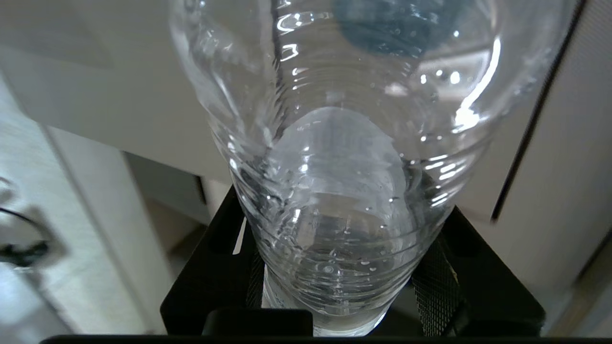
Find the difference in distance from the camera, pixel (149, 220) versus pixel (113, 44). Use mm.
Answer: 498 mm more distance.
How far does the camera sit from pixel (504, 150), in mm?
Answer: Its depth is about 195 mm.
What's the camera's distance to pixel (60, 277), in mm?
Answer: Somewhere near 689 mm.
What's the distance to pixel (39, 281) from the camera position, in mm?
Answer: 654 mm.
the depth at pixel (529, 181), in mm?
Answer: Roughly 194 mm from the viewpoint.
